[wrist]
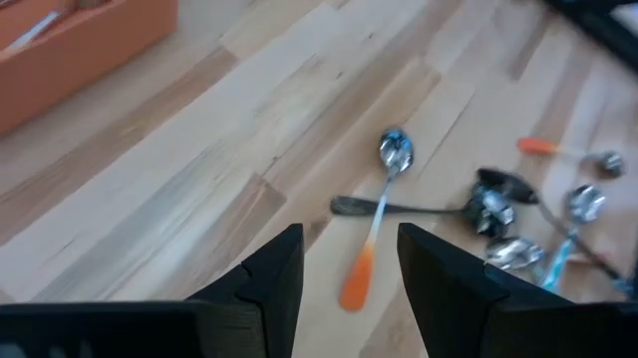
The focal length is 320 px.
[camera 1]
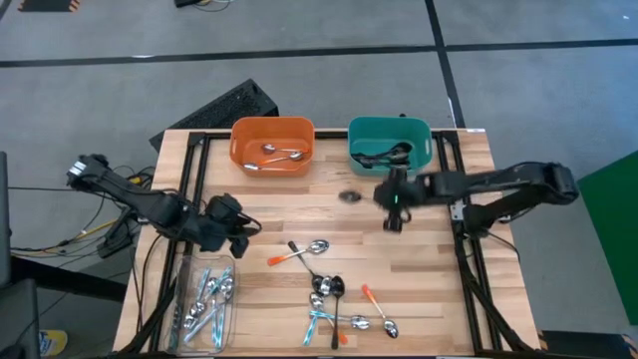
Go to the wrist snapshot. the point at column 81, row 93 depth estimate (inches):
11
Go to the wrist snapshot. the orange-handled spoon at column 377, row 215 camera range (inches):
12
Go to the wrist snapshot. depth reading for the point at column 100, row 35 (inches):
10
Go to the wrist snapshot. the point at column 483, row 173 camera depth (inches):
15
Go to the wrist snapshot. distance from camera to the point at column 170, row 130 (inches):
12
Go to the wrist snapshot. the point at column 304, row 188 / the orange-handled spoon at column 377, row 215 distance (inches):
3
